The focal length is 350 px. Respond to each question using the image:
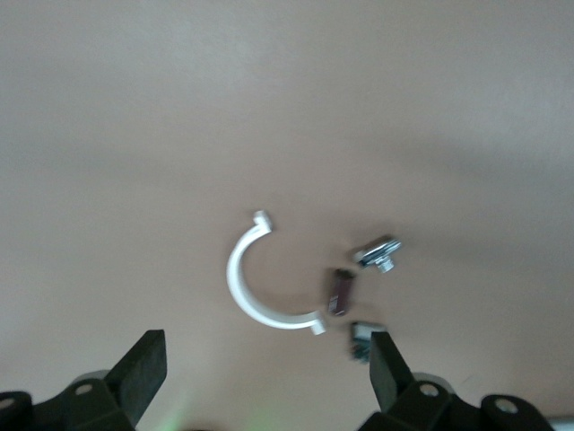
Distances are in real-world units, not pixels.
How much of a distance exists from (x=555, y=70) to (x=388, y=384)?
43.1 centimetres

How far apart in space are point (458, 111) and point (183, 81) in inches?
13.18

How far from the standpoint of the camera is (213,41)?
0.410 metres

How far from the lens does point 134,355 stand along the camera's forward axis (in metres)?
0.125

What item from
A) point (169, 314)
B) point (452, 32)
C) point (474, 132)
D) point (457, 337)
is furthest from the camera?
point (169, 314)

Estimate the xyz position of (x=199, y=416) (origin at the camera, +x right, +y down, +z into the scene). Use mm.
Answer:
(-162, 352, 617)

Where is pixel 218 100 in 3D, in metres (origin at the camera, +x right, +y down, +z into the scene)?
(-0.089, -0.148, 0.432)

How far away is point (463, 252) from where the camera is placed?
0.465 meters

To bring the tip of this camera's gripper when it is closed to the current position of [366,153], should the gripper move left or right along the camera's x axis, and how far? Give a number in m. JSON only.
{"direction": "right", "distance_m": 0.106}

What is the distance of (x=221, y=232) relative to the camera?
492 mm

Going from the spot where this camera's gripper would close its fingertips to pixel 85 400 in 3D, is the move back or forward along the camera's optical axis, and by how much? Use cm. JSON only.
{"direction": "back", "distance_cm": 6.6}

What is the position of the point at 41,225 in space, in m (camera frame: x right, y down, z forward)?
(-0.374, 0.010, 0.519)

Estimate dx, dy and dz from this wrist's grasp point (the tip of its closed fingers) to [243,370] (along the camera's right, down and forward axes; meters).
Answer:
(-0.066, 0.187, 0.407)

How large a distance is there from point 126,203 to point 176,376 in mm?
310

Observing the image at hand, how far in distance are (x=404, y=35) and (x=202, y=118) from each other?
25.9 centimetres

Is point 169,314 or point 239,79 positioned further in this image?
point 169,314

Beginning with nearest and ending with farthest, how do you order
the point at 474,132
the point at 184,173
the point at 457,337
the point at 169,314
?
the point at 474,132 → the point at 184,173 → the point at 457,337 → the point at 169,314

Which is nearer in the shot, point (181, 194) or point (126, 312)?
point (181, 194)

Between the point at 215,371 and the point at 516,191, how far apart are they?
20.47 inches

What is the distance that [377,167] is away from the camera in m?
0.439

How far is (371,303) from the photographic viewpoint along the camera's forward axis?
0.505 m

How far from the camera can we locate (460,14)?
37.5cm

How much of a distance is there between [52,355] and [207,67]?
558mm

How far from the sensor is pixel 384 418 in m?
0.086

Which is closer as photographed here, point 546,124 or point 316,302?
point 546,124

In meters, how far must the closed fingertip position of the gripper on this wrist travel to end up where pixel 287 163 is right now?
0.315

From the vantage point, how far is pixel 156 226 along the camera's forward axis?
50.0 cm
